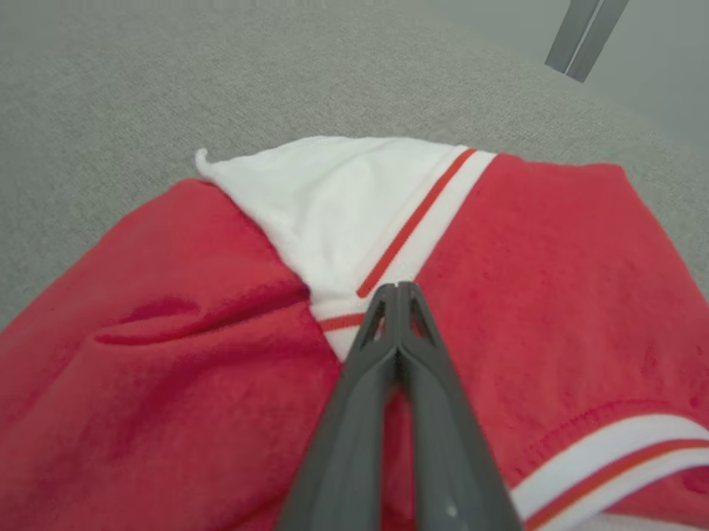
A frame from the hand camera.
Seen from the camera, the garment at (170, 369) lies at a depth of 9 cm.
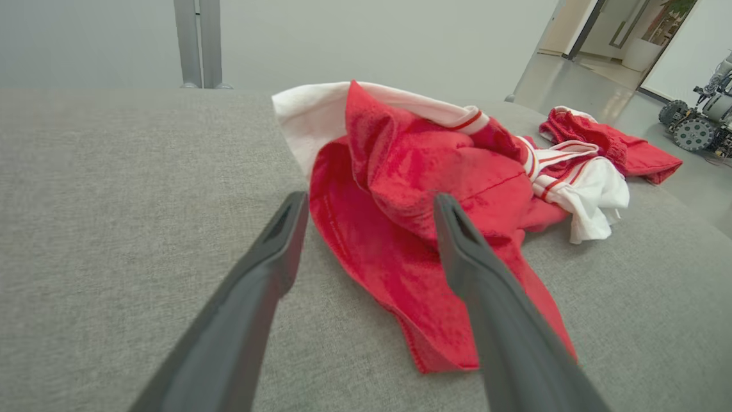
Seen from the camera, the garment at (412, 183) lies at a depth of 16 cm.
